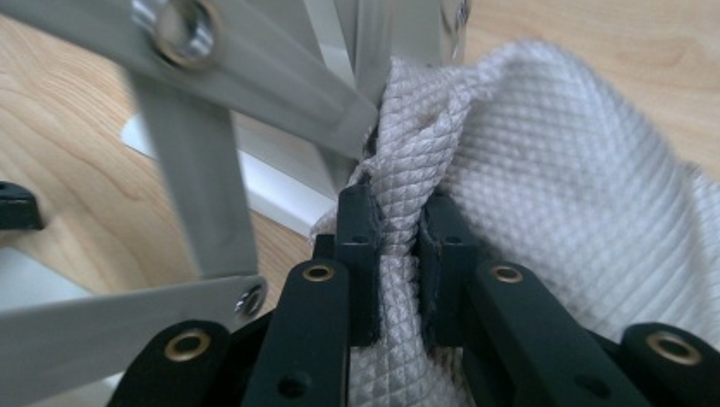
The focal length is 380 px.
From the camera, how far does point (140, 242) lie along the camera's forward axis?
14.7 cm

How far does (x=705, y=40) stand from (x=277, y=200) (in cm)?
17.1

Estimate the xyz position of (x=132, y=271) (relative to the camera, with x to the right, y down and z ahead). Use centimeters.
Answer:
(-8.7, 2.6, 14.2)

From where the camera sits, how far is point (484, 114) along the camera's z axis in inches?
3.74

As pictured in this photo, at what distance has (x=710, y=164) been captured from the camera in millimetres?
116

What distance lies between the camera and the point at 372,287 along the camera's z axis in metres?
0.077

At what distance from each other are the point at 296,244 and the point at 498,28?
0.126 m

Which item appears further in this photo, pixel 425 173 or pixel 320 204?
pixel 320 204

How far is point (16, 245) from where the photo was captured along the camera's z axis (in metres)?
0.159

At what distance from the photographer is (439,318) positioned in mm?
78

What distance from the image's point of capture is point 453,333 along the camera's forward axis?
3.10 inches

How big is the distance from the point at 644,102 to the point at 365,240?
0.122 metres

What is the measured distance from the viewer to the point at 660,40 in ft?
0.470

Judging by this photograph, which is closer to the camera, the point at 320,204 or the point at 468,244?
the point at 468,244

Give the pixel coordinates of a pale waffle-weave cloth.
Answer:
(555, 194)

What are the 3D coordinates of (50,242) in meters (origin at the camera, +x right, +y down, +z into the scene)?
(-0.130, 0.016, 0.156)

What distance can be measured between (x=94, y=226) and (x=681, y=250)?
196 millimetres

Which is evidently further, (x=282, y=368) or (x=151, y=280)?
(x=151, y=280)
